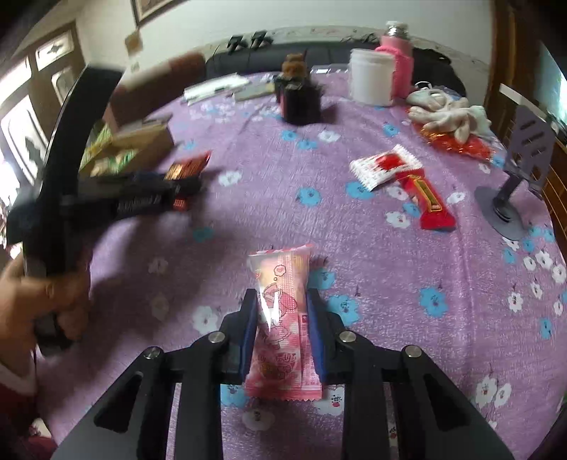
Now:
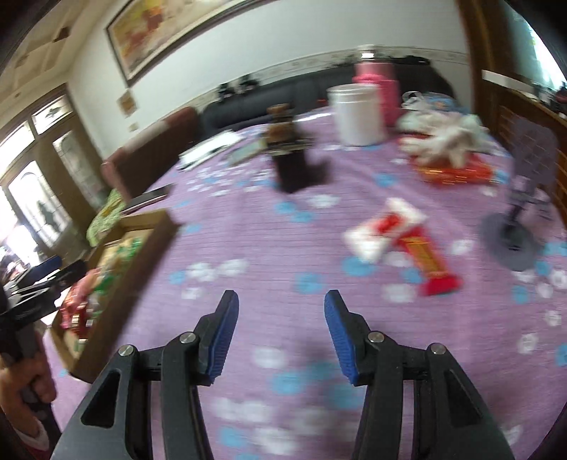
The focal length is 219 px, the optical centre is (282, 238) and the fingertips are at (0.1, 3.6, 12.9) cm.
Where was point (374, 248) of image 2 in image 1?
[376, 178]
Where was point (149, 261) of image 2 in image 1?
[140, 171]
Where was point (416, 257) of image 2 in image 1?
[415, 193]
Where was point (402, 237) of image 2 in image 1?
[403, 175]
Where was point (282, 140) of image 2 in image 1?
[297, 77]
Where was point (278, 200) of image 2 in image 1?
[282, 129]
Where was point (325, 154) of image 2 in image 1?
[334, 101]
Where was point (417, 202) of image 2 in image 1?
[419, 154]
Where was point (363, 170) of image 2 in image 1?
[370, 118]
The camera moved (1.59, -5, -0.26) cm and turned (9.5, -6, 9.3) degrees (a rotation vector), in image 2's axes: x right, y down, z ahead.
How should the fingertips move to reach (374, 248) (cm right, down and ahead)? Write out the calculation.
Match in image 1: (376, 178)
Lens distortion: too large to triangulate
Depth ≈ 18.5 cm
Right of the camera ≈ 8.4 cm
Down from the camera ≈ 0.9 cm
Offset = (right, down, depth) - fingertips = (8.4, 0.9, 18.5) - (0.1, 3.6, 12.9) = (8.3, -2.7, 5.6) cm
Between the fingers? no
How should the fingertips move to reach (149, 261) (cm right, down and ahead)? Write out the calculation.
Match in image 1: (140, 171)
Lens distortion: too large to triangulate
Depth ≈ 28.1 cm
Right of the camera ≈ -19.9 cm
Down from the camera ≈ 3.5 cm
Offset = (right, down, depth) - fingertips = (-19.9, 3.5, 28.1) - (0.1, 3.6, 12.9) = (-20.0, -0.1, 15.2) cm
Between the fingers? no
